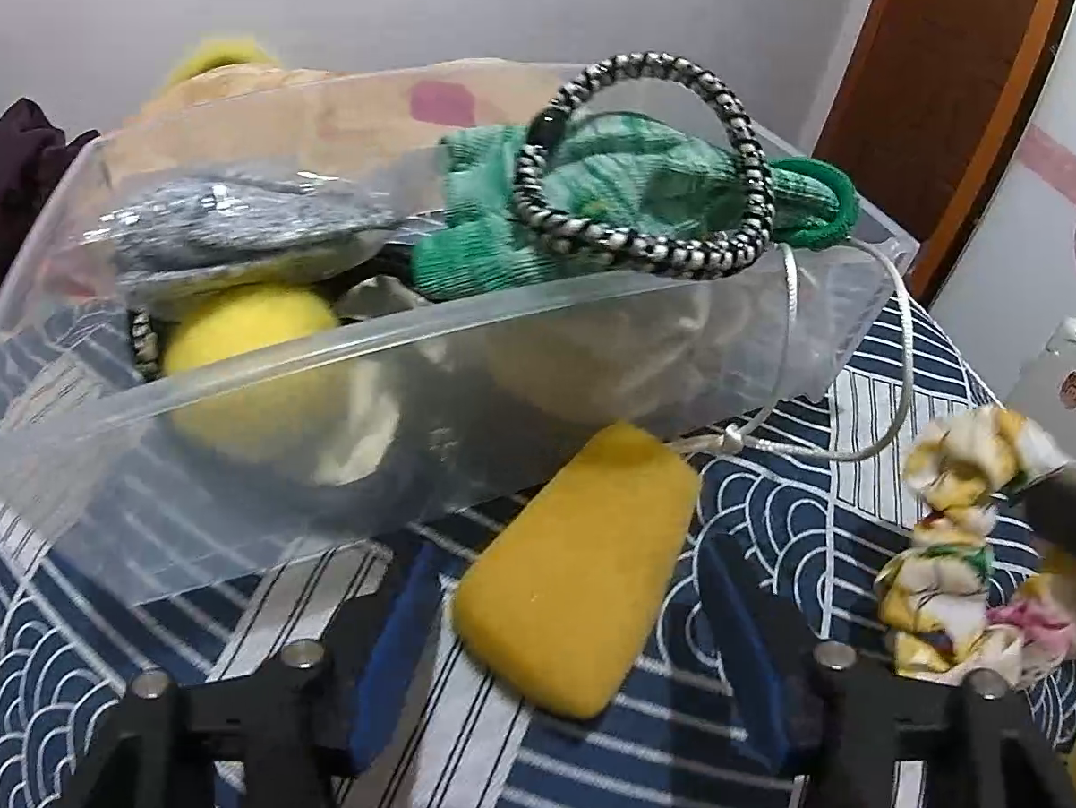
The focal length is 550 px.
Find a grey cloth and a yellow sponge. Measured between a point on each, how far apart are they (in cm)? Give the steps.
Grey cloth: at (194, 235), depth: about 10.0 cm
Yellow sponge: at (558, 606), depth: about 10.5 cm
Difference across the image: about 11.5 cm
Depth difference = 10.5 - 10.0 = 0.5 cm
Straight-line distance = sqrt(difference across the image^2 + depth difference^2) = sqrt(11.5^2 + 0.5^2) = 11.5 cm
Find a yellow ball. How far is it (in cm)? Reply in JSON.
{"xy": [264, 421], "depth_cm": 8.5}
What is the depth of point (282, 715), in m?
0.060
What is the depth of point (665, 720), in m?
0.119
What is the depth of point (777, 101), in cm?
181.2
